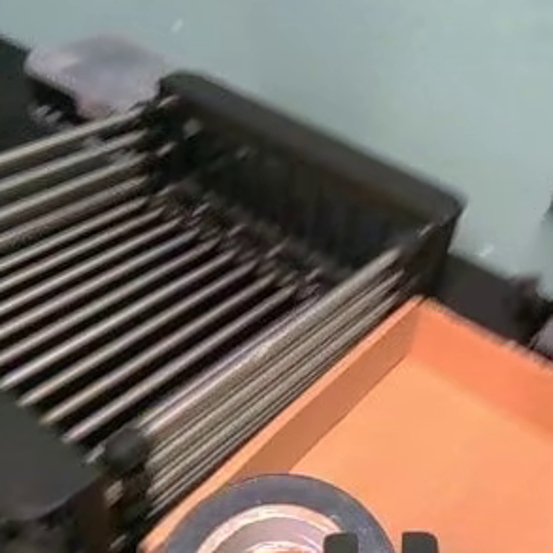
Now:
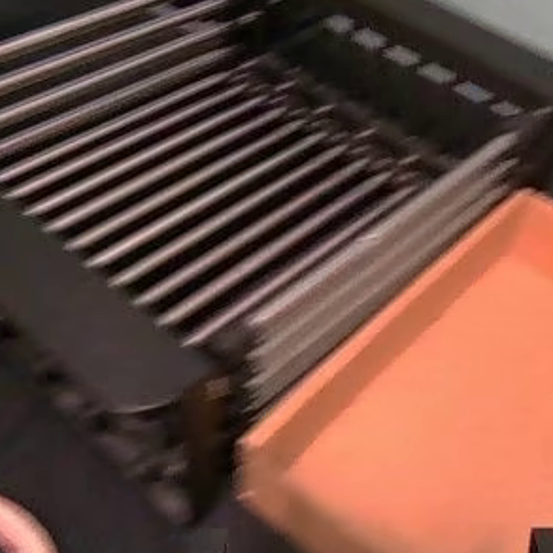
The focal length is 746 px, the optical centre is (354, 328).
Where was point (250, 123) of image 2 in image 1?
[165, 245]
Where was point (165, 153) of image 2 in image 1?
[83, 274]
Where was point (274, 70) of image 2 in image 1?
[190, 195]
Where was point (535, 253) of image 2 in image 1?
[429, 356]
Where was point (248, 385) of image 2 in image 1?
[150, 491]
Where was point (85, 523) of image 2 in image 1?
out of view
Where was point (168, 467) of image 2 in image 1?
out of view
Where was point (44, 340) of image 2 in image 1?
out of view
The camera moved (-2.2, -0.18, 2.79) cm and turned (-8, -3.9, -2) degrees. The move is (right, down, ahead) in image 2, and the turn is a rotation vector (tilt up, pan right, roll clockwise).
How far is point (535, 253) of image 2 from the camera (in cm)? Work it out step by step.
Same point in image 1: (429, 356)
Lens distortion: small
Corrected for the turn = (429, 356) rotated by (8, 3.9, 2) degrees = (482, 255)
Disparity in x = 482 - 535 = -53 px
Pixels from centre = 482 - 354 = 128 px
Depth = (focal length × move right - pixels from centre × move ahead) / disparity = (746 × (-2.2) - 128 × 2.79) / (-53) = (-1641.2 - 357.12) / (-53) = -1998.32 / (-53) = 37.7 cm
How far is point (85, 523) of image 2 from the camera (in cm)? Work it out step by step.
Same point in image 1: out of view, so can't triangulate
Estimated depth ≈ 26.9 cm
